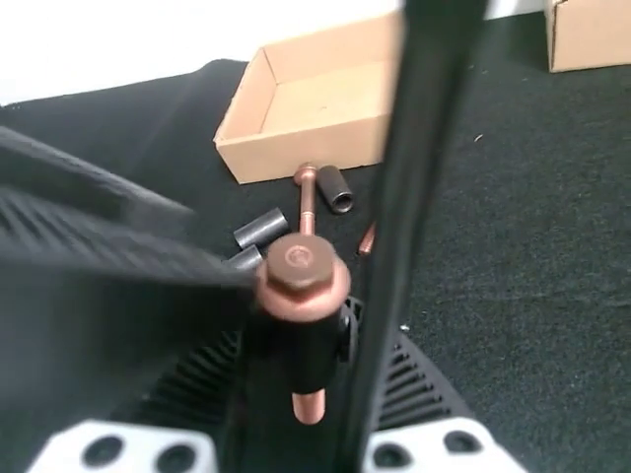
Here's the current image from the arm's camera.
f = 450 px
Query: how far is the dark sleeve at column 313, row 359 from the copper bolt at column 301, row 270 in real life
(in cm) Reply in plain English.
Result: Best guess: 2.7 cm.
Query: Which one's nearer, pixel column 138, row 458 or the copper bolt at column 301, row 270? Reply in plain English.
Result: Pixel column 138, row 458 is nearer the lens.
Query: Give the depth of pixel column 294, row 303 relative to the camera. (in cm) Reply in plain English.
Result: About 9.9 cm from the camera.
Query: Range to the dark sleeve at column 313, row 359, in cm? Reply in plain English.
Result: I'd estimate 11.2 cm.
